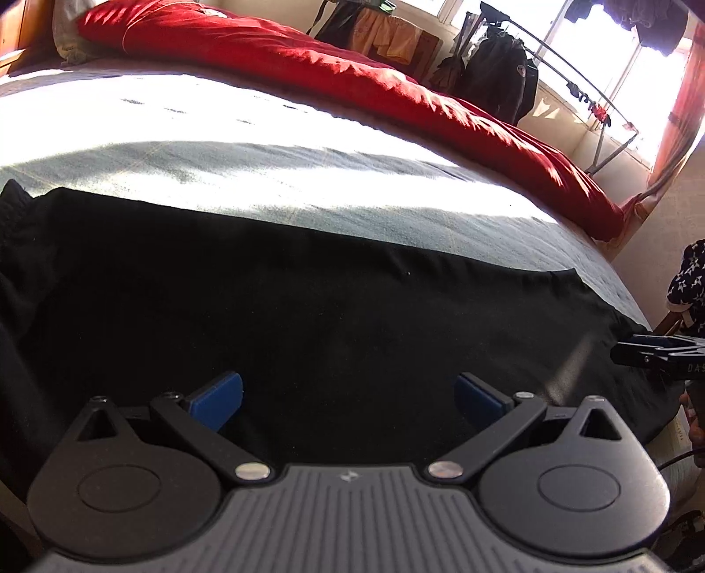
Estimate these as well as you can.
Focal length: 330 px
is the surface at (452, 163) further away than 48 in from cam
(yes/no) No.
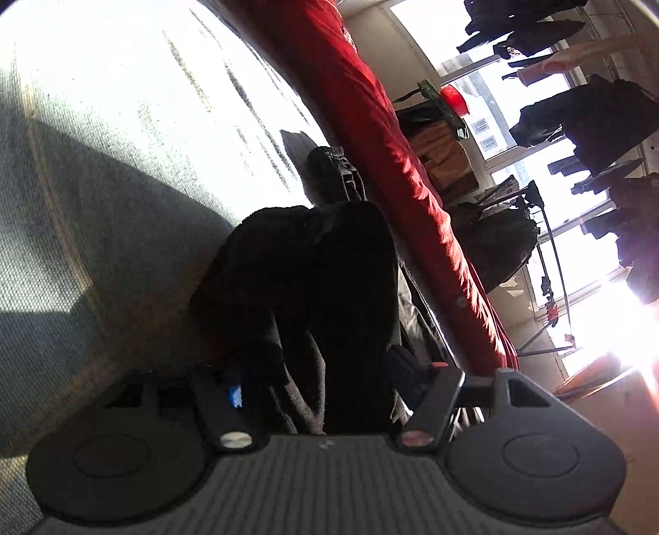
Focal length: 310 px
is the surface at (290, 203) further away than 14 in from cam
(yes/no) No.
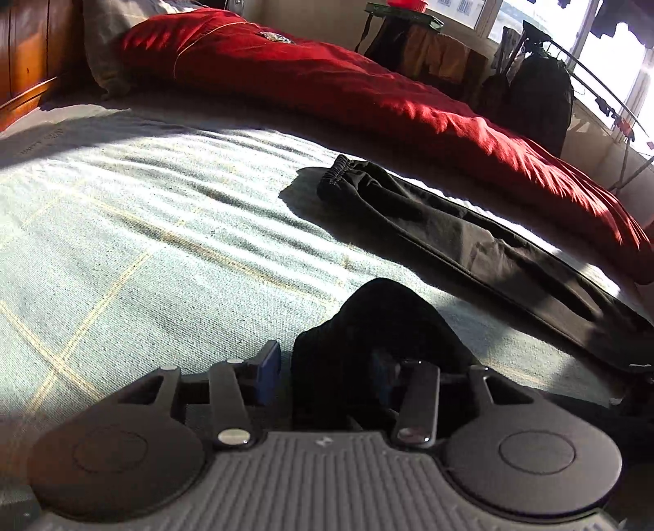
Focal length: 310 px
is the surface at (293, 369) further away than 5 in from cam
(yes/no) Yes.
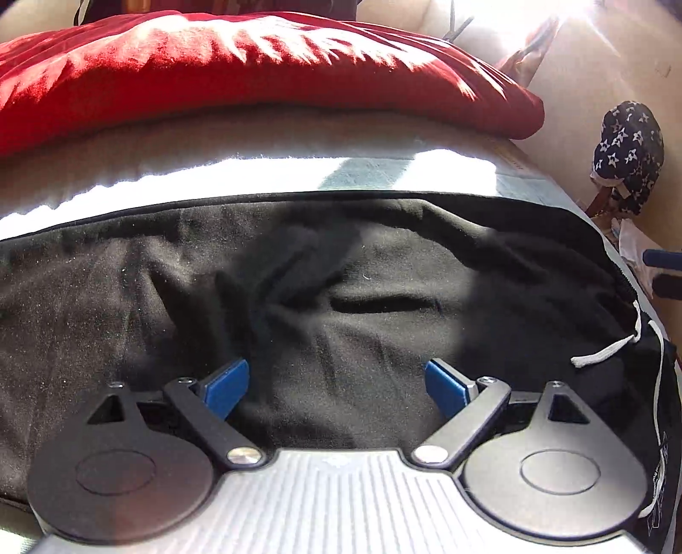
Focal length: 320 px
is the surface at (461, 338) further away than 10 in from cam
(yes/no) No.
